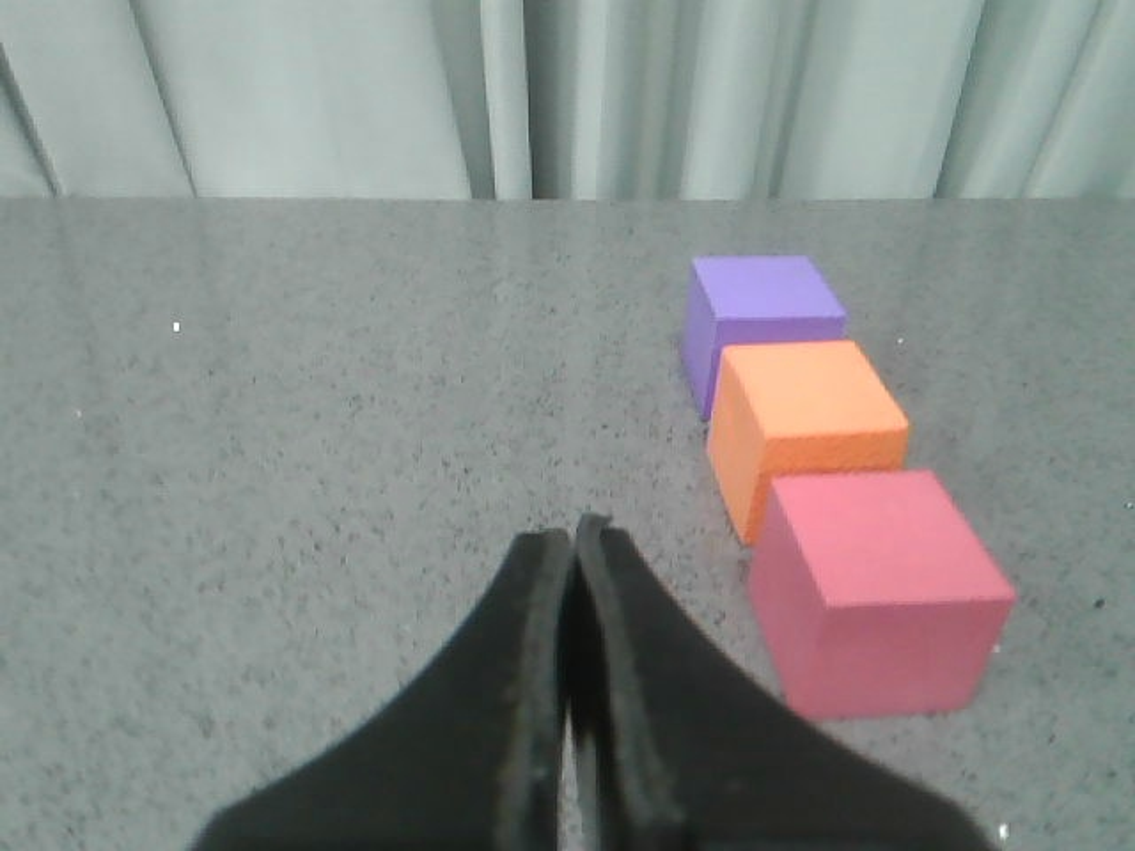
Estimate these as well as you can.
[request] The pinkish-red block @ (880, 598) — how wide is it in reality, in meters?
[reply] 0.090m, roughly.
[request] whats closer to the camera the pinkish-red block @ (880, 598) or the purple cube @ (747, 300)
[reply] It's the pinkish-red block.
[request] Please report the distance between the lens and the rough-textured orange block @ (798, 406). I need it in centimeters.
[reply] Depth: 34.0cm.
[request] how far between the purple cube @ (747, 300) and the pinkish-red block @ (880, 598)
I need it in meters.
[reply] I'd say 0.180m.
